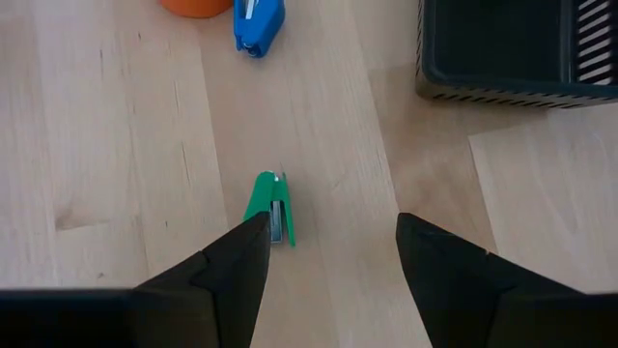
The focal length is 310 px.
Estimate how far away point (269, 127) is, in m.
0.18
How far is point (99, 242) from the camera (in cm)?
16.9
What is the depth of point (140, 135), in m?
0.18
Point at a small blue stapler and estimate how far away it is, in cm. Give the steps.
Position in the image: (258, 14)
Opposite edges: (234, 29), (278, 29)
Span in the image = 278 - 234 = 44 px
Physical span ~ 2.5 cm
Distance from the camera = focal length * physical span / span in the image = 310 * 2.5 / 44 = 17.6 cm
